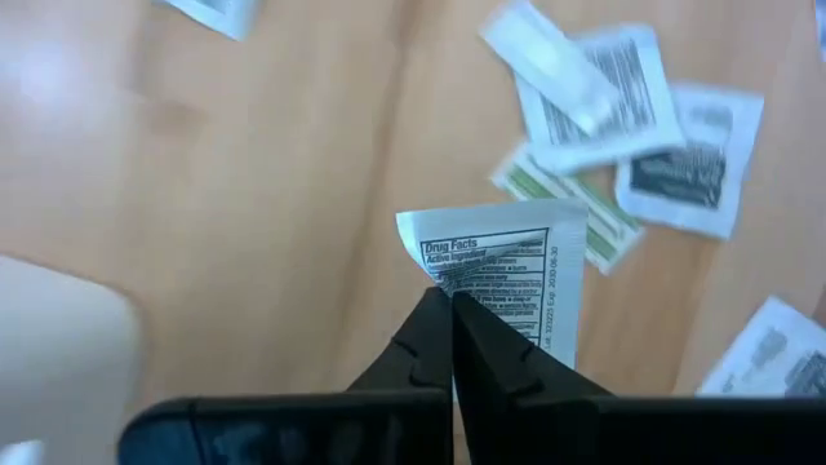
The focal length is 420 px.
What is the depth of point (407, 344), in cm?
7.6
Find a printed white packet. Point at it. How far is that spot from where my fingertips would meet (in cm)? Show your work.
Where the fingertips would meet: pixel (455, 309), depth ≈ 11.0 cm
Printed white packet: pixel (678, 186), depth ≈ 16.7 cm
Forward = object depth - fingertip depth = 16.7 - 11.0 = 5.7 cm
Right of the fingertips ≈ 9.5 cm
Down from the fingertips ≈ -3.9 cm
Distance = √(forward² + right² + down²) = √(5.7² + 9.5² + (-3.9)²) = 11.7 cm
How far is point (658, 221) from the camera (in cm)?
16.8
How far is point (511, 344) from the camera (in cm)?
7.5
